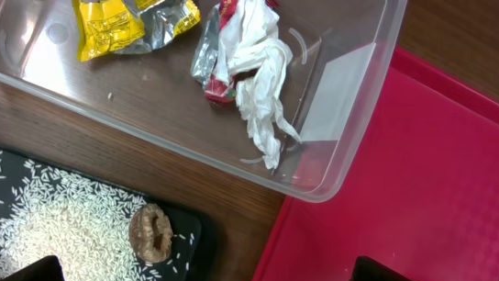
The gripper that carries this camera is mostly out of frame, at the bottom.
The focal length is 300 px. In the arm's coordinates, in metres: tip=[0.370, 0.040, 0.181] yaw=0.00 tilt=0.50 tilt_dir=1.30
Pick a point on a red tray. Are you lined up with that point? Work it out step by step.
Red tray: at (412, 215)
Going straight down, the gripper lands at: (179, 205)
Gap right in the picture ~ 0.253 m
Gap up in the picture ~ -0.013 m
Picture right, in the arm's axes = (cos(yaw), sin(yaw)) = (cos(0.00), sin(0.00)) = (1.000, 0.000)
Picture up, in the arm's axes = (-sin(yaw), cos(yaw)) = (0.000, 1.000)
Move = gap right * picture right + gap up * picture up = 0.253 * (1.000, 0.000) + (-0.013) * (0.000, 1.000) = (0.253, -0.013) m
Target = tip + move = (0.370, 0.040) + (0.253, -0.013) = (0.623, 0.027) m
Length of the move = sqrt(0.253**2 + (-0.013)**2) = 0.253 m
Lined up (within 0.02 m)? 0.253 >= 0.02, so no
